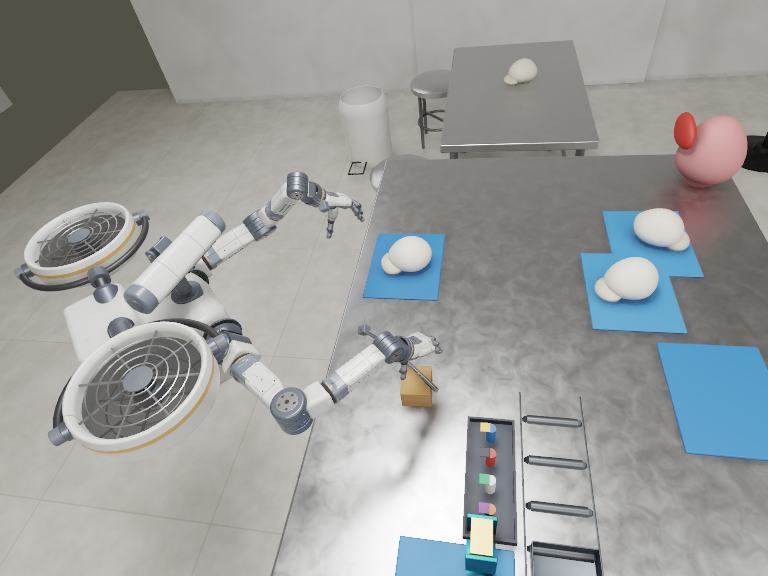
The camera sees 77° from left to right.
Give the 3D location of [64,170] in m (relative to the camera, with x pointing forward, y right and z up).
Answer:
(4.547, -3.032, 1.115)

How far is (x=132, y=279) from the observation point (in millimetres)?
3335

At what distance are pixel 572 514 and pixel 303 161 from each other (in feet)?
11.677

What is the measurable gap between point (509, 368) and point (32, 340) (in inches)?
120.21

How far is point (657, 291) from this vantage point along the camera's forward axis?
162.2 centimetres

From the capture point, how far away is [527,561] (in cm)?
113.6

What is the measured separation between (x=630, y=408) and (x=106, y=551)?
7.254ft

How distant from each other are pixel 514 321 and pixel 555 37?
356.1 centimetres

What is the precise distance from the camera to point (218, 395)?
258.7 cm

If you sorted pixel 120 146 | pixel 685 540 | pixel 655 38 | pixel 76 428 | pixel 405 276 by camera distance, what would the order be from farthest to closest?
pixel 120 146 → pixel 655 38 → pixel 405 276 → pixel 685 540 → pixel 76 428

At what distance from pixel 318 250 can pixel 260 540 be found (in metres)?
1.831

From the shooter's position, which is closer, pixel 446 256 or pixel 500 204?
pixel 446 256

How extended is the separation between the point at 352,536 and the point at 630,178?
179.9 centimetres

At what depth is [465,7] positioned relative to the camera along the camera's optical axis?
408.8cm

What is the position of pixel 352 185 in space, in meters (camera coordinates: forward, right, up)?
(3.782, -0.249, 0.809)

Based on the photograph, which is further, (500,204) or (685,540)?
(500,204)

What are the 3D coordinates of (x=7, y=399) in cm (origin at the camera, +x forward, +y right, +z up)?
(274.9, -216.0, -64.0)

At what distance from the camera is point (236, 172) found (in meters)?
4.133

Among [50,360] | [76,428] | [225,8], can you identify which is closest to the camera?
[76,428]

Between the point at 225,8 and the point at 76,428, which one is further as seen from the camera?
the point at 225,8

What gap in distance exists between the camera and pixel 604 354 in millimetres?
1491

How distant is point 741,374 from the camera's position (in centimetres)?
138.1

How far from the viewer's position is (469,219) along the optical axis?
2012 mm
